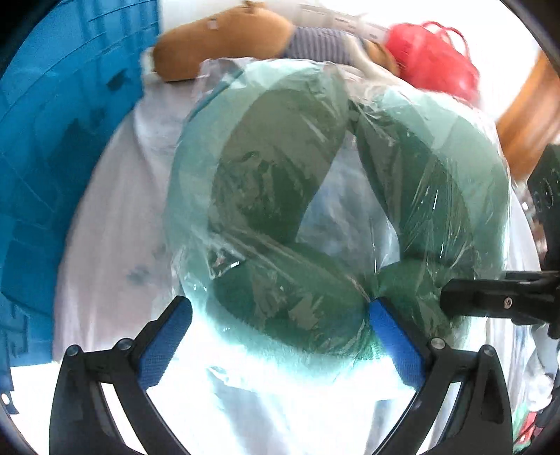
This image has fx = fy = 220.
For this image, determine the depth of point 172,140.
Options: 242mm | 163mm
242mm
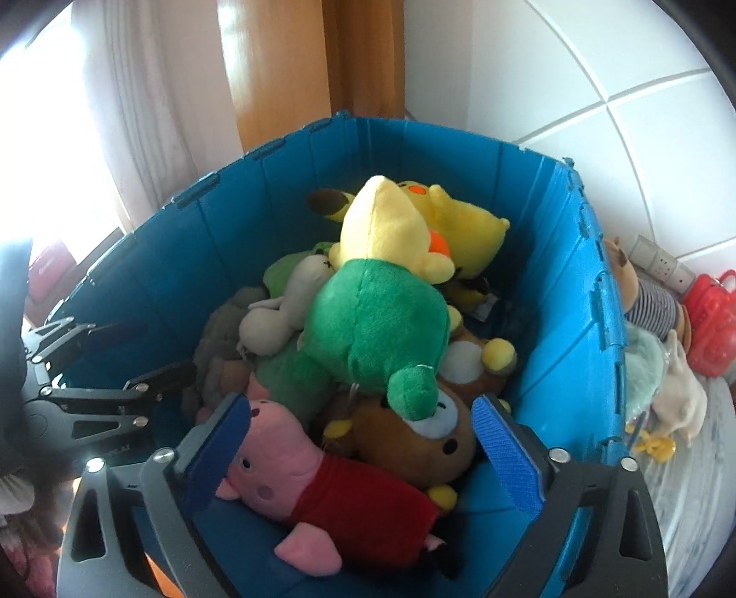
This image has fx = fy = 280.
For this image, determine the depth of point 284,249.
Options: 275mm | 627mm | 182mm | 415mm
415mm
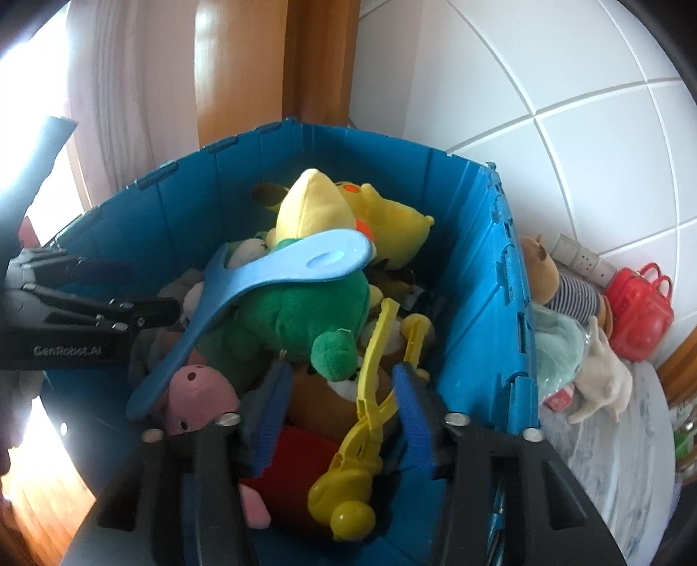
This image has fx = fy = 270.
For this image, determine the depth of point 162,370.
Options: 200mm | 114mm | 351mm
200mm
